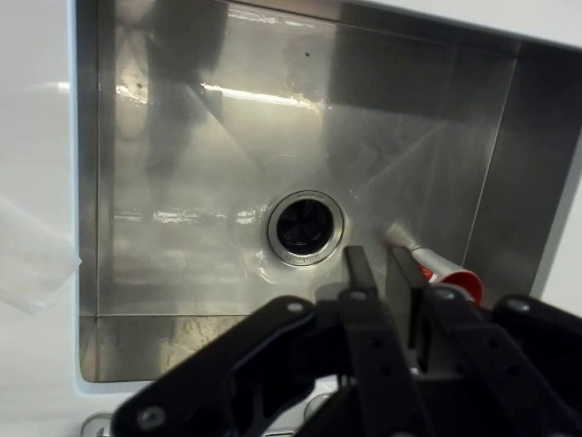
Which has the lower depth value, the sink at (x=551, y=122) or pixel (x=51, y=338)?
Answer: pixel (x=51, y=338)
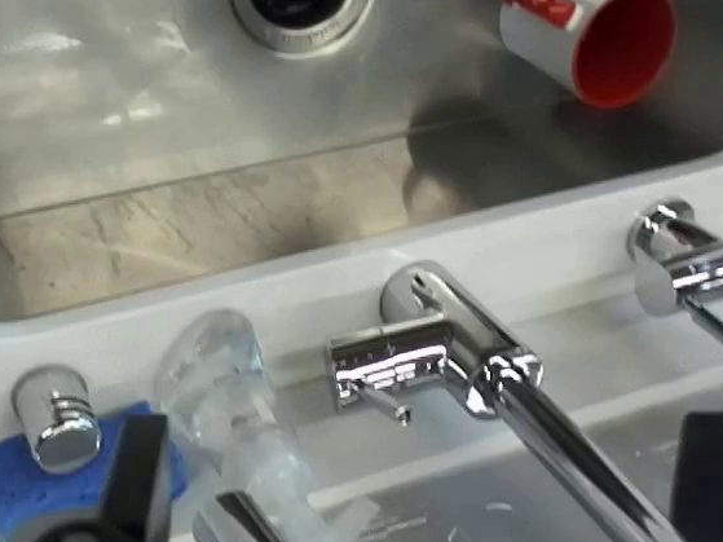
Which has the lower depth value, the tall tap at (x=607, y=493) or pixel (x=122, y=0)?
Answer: the tall tap at (x=607, y=493)
